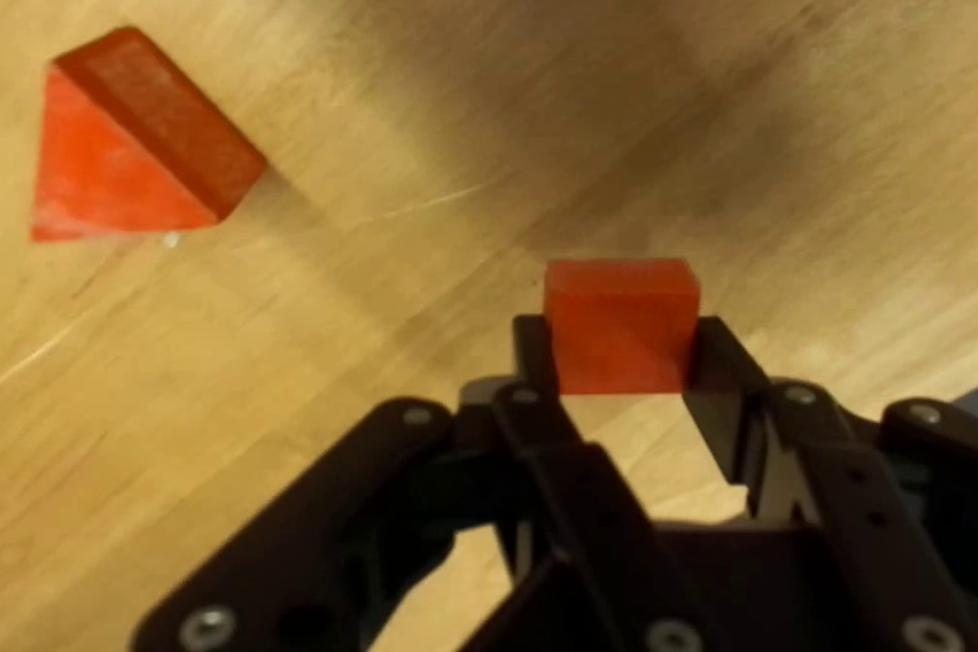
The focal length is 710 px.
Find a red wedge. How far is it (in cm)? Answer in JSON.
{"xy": [142, 151], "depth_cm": 15.4}
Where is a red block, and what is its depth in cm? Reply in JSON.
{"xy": [622, 340], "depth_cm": 16.3}
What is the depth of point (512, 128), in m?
0.19
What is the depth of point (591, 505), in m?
0.09
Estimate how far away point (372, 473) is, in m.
0.10
